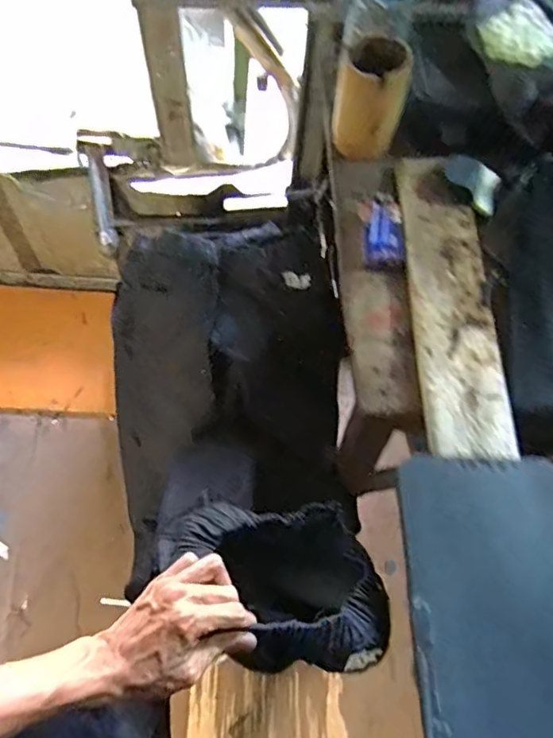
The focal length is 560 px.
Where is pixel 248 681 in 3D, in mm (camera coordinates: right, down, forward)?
(-64, 707, 1262)

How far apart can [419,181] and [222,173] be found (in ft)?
2.079

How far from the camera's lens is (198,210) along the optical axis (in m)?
1.326

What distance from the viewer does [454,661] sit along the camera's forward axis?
1.790 feet

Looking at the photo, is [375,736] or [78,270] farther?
[78,270]

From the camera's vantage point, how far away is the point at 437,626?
1.831ft

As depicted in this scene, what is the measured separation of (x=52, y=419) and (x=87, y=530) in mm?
317

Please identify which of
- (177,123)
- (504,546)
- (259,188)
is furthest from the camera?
(259,188)

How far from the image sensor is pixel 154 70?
1027 millimetres

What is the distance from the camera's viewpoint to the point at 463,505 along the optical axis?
1.958 feet

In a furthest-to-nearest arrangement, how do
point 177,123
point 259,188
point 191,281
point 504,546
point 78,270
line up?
point 78,270 > point 259,188 > point 177,123 > point 191,281 > point 504,546

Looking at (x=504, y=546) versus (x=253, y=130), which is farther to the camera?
(x=253, y=130)

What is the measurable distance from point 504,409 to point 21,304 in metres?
1.364

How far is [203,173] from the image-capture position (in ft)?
4.195

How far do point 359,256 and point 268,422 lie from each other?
13.16 inches

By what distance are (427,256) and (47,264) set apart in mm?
1177

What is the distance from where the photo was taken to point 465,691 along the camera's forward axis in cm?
53.6

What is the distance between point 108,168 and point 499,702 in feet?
4.027

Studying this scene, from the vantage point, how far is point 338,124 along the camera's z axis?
774mm

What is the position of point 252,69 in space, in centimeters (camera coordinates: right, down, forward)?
(-4.9, -60.9, 113.7)

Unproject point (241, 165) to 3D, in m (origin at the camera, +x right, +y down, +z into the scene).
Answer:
(-0.081, -0.466, 1.280)

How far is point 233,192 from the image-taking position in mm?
1324

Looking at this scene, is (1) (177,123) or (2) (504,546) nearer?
(2) (504,546)
